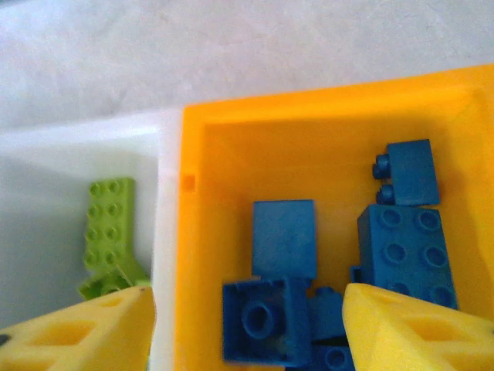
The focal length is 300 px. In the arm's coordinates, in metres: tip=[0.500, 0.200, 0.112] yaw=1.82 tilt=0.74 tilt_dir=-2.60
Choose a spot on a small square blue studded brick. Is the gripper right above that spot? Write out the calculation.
Small square blue studded brick: at (266, 330)
Going straight down, the gripper lands at: (271, 289)
Error right in the picture ≈ -0.002 m
Error up in the picture ≈ -0.015 m
Picture right, in the arm's axes = (cos(yaw), sin(yaw)) = (cos(1.82), sin(1.82)) = (-0.247, 0.969)
Picture up, in the arm's axes = (-sin(yaw), cos(yaw)) = (-0.969, -0.247)
Move = error right × picture right + error up × picture up = -0.002 × (-0.247, 0.969) + (-0.015) × (-0.969, -0.247) = (0.015, 0.002) m
Target = tip + move = (0.500, 0.200) + (0.015, 0.002) = (0.515, 0.202) m
Length of the move = √(0.015² + 0.002²) = 0.015 m
Lined up (within 0.02 m)? 0.015 < 0.02, so yes
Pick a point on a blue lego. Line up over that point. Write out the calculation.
Blue lego: at (407, 164)
Going straight down, the gripper lands at: (271, 289)
Error right in the picture ≈ 0.064 m
Error up in the picture ≈ 0.055 m
Picture right, in the arm's axes = (cos(yaw), sin(yaw)) = (cos(1.82), sin(1.82)) = (-0.247, 0.969)
Picture up, in the arm's axes = (-sin(yaw), cos(yaw)) = (-0.969, -0.247)
Move = error right × picture right + error up × picture up = 0.064 × (-0.247, 0.969) + 0.055 × (-0.969, -0.247) = (-0.069, 0.048) m
Target = tip + move = (0.500, 0.200) + (-0.069, 0.048) = (0.431, 0.248) m
Length of the move = √((-0.069)² + 0.048²) = 0.084 m
Already lined up (within 0.02 m)? 0.084 ≥ 0.02, so no
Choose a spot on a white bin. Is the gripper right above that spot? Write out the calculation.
White bin: at (50, 164)
Going straight down, the gripper lands at: (271, 289)
Error right in the picture ≈ -0.130 m
Error up in the picture ≈ 0.069 m
Picture right, in the arm's axes = (cos(yaw), sin(yaw)) = (cos(1.82), sin(1.82)) = (-0.247, 0.969)
Picture up, in the arm's axes = (-sin(yaw), cos(yaw)) = (-0.969, -0.247)
Move = error right × picture right + error up × picture up = -0.130 × (-0.247, 0.969) + 0.069 × (-0.969, -0.247) = (-0.035, -0.143) m
Target = tip + move = (0.500, 0.200) + (-0.035, -0.143) = (0.465, 0.057) m
Length of the move = √((-0.035)² + (-0.143)²) = 0.147 m
Lined up (within 0.02 m)? 0.147 ≥ 0.02, so no
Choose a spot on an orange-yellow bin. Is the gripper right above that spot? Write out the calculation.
Orange-yellow bin: at (307, 144)
Going straight down, the gripper lands at: (271, 289)
Error right in the picture ≈ 0.020 m
Error up in the picture ≈ 0.065 m
Picture right, in the arm's axes = (cos(yaw), sin(yaw)) = (cos(1.82), sin(1.82)) = (-0.247, 0.969)
Picture up, in the arm's axes = (-sin(yaw), cos(yaw)) = (-0.969, -0.247)
Move = error right × picture right + error up × picture up = 0.020 × (-0.247, 0.969) + 0.065 × (-0.969, -0.247) = (-0.068, 0.003) m
Target = tip + move = (0.500, 0.200) + (-0.068, 0.003) = (0.432, 0.203) m
Length of the move = √((-0.068)² + 0.003²) = 0.068 m
Lined up (within 0.02 m)? 0.068 ≥ 0.02, so no
